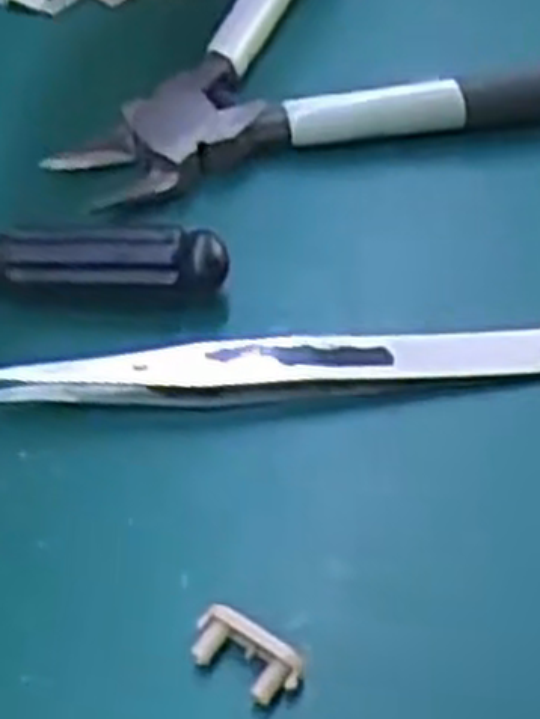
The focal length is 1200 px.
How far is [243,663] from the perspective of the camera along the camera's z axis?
0.20m

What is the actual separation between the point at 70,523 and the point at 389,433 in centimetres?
6.1

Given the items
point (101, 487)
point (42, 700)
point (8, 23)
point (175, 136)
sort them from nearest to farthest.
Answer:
point (42, 700) → point (101, 487) → point (175, 136) → point (8, 23)

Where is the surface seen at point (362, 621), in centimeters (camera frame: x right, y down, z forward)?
(1.6, 4.4, 20.1)

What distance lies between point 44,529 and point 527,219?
13.2cm

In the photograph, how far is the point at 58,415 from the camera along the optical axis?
0.23 m

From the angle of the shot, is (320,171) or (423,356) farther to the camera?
(320,171)

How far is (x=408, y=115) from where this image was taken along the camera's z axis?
10.42 inches

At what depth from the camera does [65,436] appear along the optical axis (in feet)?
0.74

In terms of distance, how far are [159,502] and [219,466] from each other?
13 mm

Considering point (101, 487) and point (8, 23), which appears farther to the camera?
point (8, 23)

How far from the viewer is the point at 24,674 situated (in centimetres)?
19.5

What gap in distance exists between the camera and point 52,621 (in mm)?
200

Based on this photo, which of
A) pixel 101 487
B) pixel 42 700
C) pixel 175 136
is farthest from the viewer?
pixel 175 136

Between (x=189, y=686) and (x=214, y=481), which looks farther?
(x=214, y=481)

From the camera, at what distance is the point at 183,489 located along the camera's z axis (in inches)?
8.55

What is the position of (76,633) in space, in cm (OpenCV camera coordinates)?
(-3.3, 4.6, 19.9)

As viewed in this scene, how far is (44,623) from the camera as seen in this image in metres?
0.20

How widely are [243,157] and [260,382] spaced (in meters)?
0.06

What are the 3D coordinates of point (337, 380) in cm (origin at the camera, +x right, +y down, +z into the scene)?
(1.2, 0.4, 22.4)

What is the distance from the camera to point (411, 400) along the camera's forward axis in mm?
226

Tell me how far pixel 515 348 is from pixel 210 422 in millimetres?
59
